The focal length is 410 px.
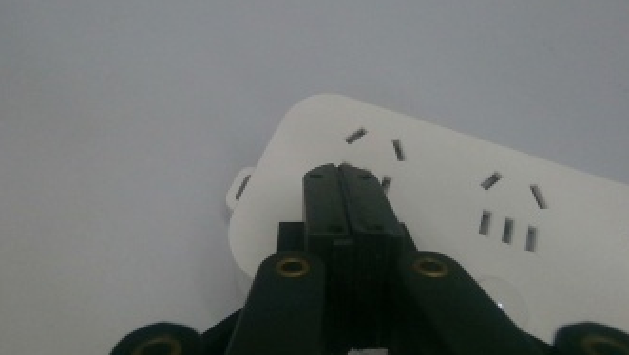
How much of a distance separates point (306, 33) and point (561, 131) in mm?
118

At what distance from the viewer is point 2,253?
13.4 centimetres

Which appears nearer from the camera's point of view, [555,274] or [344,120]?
[555,274]

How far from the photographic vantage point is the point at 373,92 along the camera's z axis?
17.9 cm

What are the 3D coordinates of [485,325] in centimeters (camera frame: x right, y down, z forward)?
(2.4, 2.0, 5.8)

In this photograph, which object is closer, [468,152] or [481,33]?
[468,152]

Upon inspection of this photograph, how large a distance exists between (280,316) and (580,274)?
0.091m

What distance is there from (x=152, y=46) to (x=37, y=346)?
0.424 feet

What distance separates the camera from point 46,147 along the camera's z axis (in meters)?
0.156

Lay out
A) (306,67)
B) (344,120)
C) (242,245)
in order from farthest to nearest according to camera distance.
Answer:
1. (306,67)
2. (344,120)
3. (242,245)

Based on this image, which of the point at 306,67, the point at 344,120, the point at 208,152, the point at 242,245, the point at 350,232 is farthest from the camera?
the point at 306,67

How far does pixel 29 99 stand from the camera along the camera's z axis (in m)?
0.166

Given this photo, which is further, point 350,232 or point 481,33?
point 481,33

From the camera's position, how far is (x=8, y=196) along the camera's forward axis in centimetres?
14.4

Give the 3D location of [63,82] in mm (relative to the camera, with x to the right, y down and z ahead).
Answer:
(-108, -41, 172)

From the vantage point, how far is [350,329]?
0.077 meters

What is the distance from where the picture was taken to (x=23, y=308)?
12.6 cm

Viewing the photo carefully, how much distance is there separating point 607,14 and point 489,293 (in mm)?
184

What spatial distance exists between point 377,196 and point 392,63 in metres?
0.120

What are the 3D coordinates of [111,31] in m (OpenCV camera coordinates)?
(-0.096, -0.069, 0.188)

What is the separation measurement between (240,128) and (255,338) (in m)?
0.120

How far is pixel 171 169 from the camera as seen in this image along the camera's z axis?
0.155 metres

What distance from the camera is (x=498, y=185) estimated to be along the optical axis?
4.85 inches
